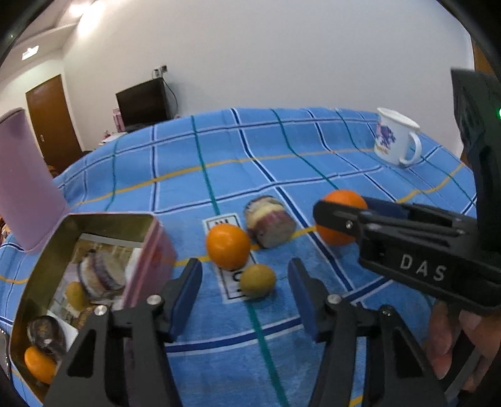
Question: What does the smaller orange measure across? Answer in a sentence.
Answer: The smaller orange has a width of 3.7 cm.

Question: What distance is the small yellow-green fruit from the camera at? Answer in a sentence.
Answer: Relative to the camera, the small yellow-green fruit sits at a depth of 12.9 cm.

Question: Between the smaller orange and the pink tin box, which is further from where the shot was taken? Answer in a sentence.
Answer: Comparing how far the pink tin box and the smaller orange are from the camera, the farther is the smaller orange.

